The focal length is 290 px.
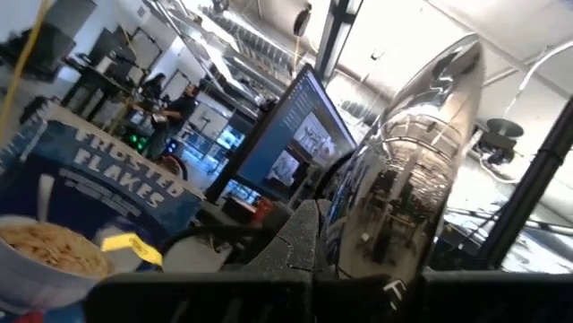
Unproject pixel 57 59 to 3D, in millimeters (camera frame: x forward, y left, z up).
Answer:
(3585, 2893, 1308)

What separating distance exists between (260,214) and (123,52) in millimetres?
3701

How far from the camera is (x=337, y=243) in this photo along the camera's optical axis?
0.07m

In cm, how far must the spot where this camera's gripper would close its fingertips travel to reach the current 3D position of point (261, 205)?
84.7

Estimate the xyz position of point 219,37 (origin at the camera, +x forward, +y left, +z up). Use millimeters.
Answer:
(4923, 1178, 2164)

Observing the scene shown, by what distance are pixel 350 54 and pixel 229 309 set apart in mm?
4236

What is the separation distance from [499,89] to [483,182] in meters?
1.43

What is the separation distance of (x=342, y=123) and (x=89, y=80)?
3629mm

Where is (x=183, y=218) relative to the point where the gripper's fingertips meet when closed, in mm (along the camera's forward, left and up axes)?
(274, 149, -53)

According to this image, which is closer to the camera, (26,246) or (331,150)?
(26,246)

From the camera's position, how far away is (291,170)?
1.03 m

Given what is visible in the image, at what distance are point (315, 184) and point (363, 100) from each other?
4.16m

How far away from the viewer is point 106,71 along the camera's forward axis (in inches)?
138.21

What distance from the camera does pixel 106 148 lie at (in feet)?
1.10

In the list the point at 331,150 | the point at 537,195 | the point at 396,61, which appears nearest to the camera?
the point at 537,195

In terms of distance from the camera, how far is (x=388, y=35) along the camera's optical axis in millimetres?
3177

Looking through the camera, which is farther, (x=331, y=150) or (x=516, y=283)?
(x=331, y=150)

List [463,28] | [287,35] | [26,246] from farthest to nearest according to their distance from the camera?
[287,35], [463,28], [26,246]

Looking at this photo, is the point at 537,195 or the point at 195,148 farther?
the point at 195,148

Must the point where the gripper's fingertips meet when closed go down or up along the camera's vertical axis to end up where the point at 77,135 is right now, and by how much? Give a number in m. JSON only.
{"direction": "up", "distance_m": 0.051}

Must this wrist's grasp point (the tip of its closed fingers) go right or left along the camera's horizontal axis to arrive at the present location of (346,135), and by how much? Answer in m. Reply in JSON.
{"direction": "right", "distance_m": 0.231}

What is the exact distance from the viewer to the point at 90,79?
3.49 m

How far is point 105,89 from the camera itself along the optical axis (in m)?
3.65

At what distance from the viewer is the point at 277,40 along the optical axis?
418.7 centimetres

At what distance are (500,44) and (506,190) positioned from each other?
2.16 m

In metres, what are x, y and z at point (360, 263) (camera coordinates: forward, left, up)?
(0.062, -0.015, -0.021)

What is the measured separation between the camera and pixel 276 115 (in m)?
0.87
